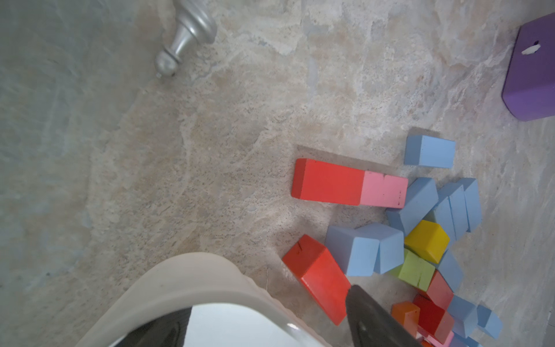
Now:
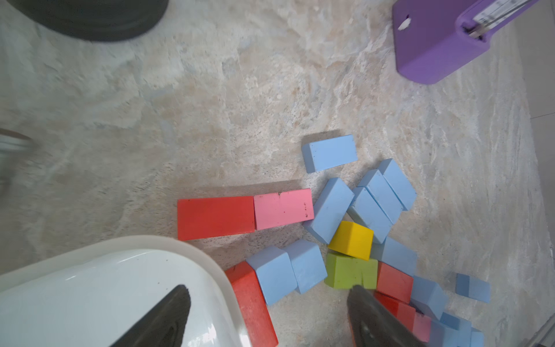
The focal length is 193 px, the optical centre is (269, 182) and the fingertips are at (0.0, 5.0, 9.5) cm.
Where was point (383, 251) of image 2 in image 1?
[441, 261]
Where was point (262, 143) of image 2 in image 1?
[379, 119]
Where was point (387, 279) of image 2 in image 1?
[436, 286]
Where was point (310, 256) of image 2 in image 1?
[394, 242]
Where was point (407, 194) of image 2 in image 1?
[475, 218]
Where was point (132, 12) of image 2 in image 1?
out of view
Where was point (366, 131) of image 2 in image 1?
[459, 144]
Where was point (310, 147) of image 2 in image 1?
[422, 139]
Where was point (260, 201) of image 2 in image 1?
[368, 178]
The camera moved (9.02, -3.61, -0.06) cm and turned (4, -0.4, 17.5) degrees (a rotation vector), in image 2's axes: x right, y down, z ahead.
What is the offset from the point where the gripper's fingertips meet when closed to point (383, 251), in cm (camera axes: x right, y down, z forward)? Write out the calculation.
Match in image 1: (441, 261)
Lens distortion: small
With the camera's turn undone = (441, 261) rotated by (-4, 0.4, -17.5) degrees = (466, 220)
Disparity in x = 466 − 383 = 83 px
Pixels from centre = 466 − 269 = 197 px
Depth = (focal length × move right − pixels from centre × move ahead) ÷ disparity = (193 × 9.02 − 197 × (-0.06)) ÷ 83 = (1740.86 − (-11.82)) ÷ 83 = 1752.68 ÷ 83 = 21.1 cm
Right of the camera ≈ 12.5 cm
Down from the camera ≈ 7.1 cm
From the fingertips = (right, down, depth) − fingertips = (12.5, 7.1, 21.1) − (0.0, 5.0, 9.5) = (12.5, 2.1, 11.6) cm
Between the fingers? no
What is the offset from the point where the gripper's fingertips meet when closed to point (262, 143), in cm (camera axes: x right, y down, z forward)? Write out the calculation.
Match in image 1: (379, 119)
Lens distortion: small
With the camera's turn undone = (379, 119) rotated by (-4, 0.4, -17.5) degrees = (356, 104)
Disparity in x = 356 − 262 = 94 px
Pixels from centre = 356 − 269 = 87 px
Depth = (focal length × move right − pixels from centre × move ahead) ÷ disparity = (193 × 9.02 − 87 × (-0.06)) ÷ 94 = (1740.86 − (-5.22)) ÷ 94 = 1746.08 ÷ 94 = 18.6 cm
Right of the camera ≈ -0.7 cm
Down from the camera ≈ -3.5 cm
From the fingertips = (right, down, depth) − fingertips = (-0.7, -3.5, 18.6) − (0.0, 5.0, 9.5) = (-0.7, -8.5, 9.1) cm
Between the fingers? no
